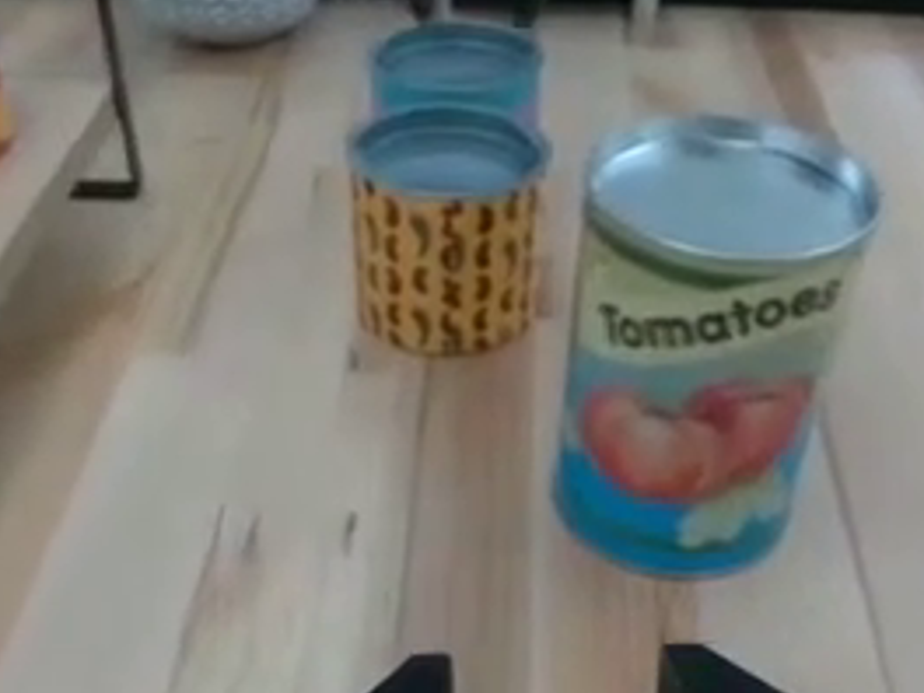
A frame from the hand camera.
Measure the width of the tomato can from the image. Reply in plain English. Answer: The estimated width of the tomato can is 6.0 centimeters.
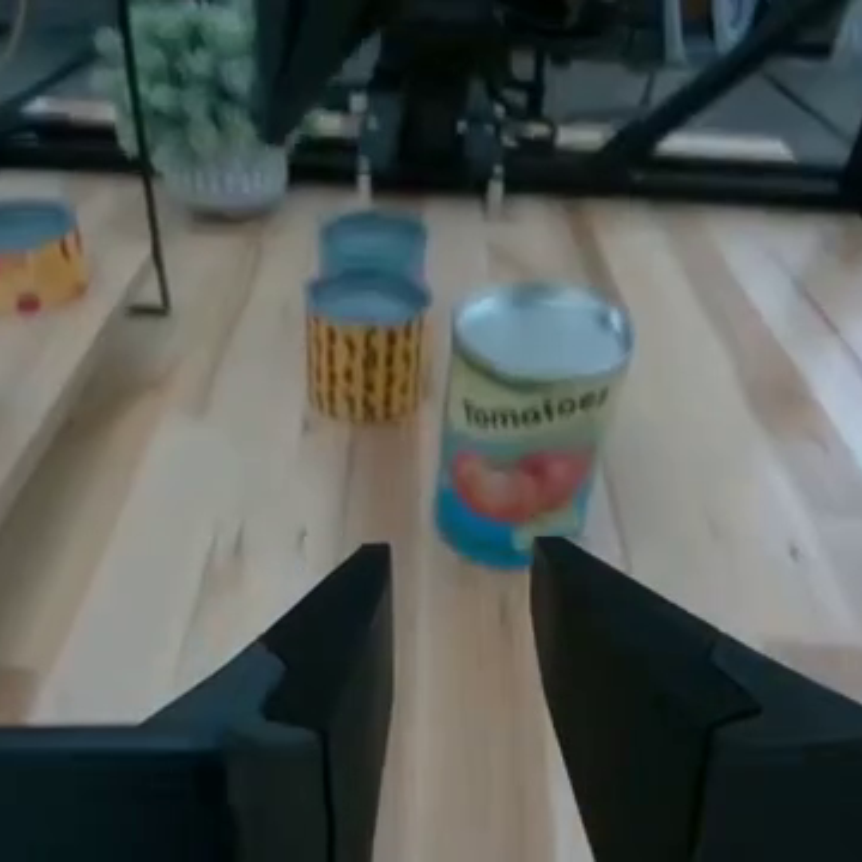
Measure the width of the blue tomato can at [532, 420] from the image. Reply in plain English. Answer: The estimated width of the blue tomato can at [532, 420] is 5.9 centimeters.
